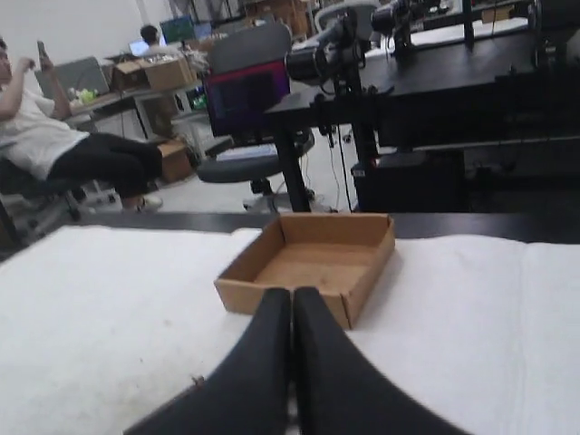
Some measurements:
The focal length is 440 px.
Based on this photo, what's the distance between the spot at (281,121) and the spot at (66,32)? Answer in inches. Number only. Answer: 163
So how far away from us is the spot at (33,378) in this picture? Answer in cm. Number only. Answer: 47
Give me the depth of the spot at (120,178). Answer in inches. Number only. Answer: 95
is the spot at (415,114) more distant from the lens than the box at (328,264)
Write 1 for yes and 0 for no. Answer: 1
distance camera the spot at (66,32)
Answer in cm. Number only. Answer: 464
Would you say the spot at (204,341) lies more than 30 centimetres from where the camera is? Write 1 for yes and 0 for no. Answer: 1
